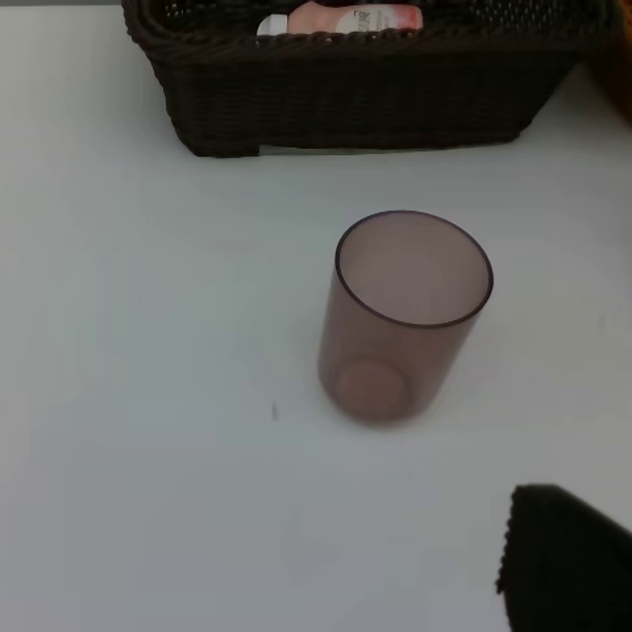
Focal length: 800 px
Suppose a sheet of paper hides the photo's left half. Would most of the dark brown basket near 469,79 be hidden? -> no
If the gripper's shell got scuffed by the mauve cup, which side, right or left in the camera's view, would the scuff least likely be on? -> left
